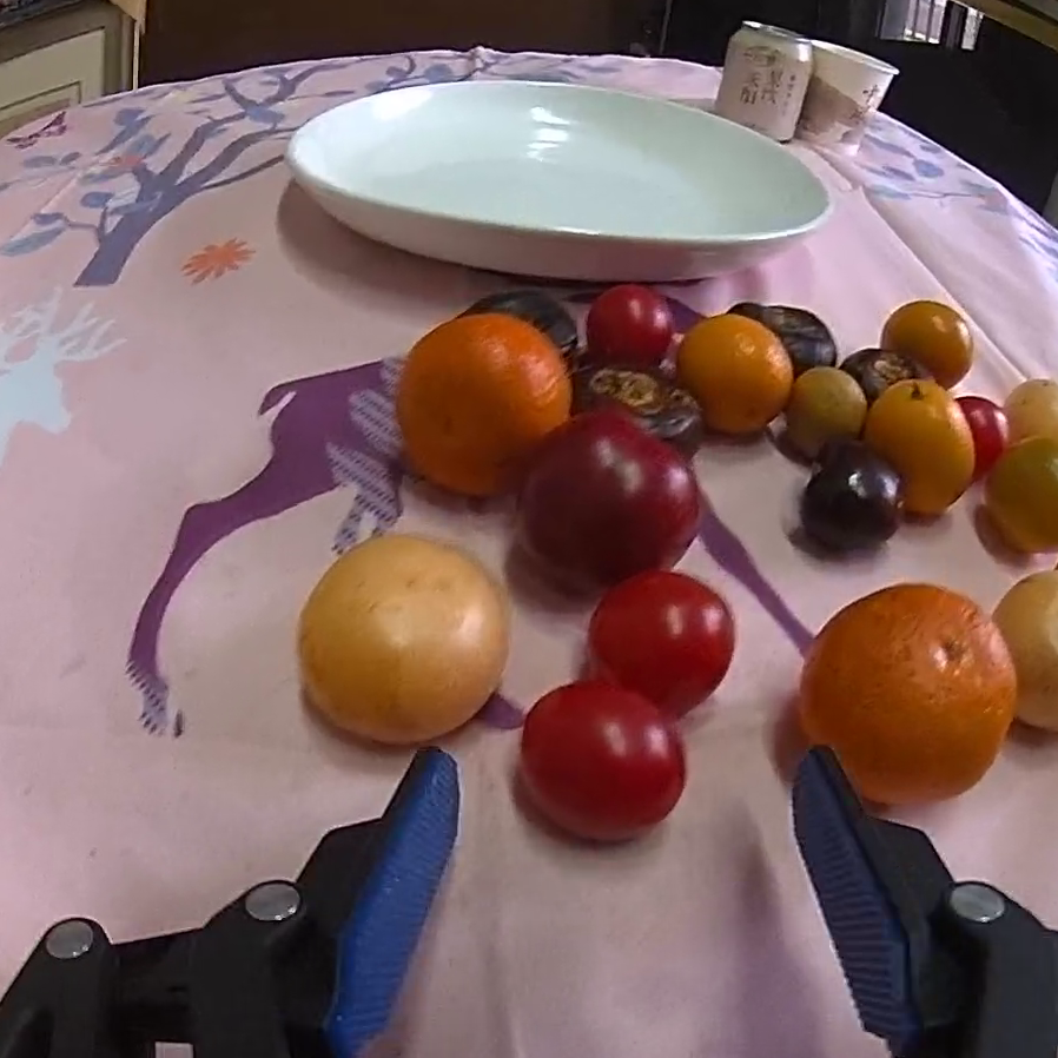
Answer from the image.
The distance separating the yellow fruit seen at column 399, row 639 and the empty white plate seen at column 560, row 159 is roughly 32.8 centimeters.
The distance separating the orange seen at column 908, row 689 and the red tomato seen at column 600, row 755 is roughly 6.1 centimeters.
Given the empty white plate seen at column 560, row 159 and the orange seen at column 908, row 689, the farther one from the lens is the empty white plate.
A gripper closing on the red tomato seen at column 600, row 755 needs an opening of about 3.1 centimeters.
